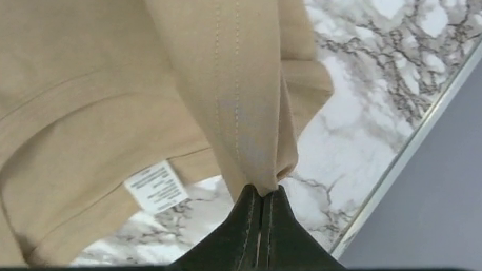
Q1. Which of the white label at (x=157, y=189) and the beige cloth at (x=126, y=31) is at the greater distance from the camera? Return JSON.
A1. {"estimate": "white label"}

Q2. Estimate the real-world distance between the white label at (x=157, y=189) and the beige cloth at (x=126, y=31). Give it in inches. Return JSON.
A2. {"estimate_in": 4.2}

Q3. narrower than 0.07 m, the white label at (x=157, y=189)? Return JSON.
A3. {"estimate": true}

